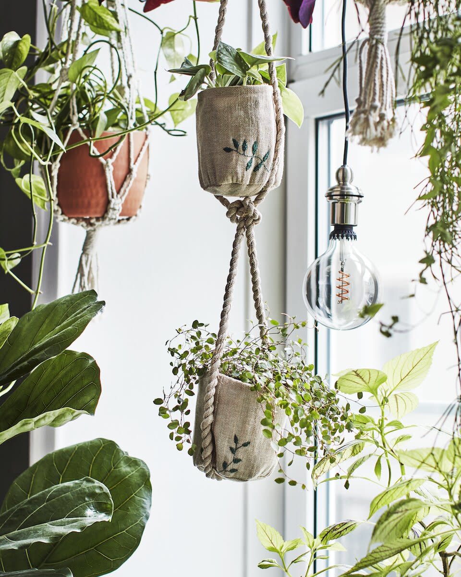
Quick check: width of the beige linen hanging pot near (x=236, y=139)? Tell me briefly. About 96 millimetres, judging by the image.
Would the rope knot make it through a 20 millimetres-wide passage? No
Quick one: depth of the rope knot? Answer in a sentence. I'd say 1081 millimetres.
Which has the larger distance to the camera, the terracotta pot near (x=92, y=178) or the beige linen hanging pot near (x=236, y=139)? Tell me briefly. Farther: the terracotta pot
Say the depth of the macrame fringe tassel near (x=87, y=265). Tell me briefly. Somewhere near 1357 millimetres.
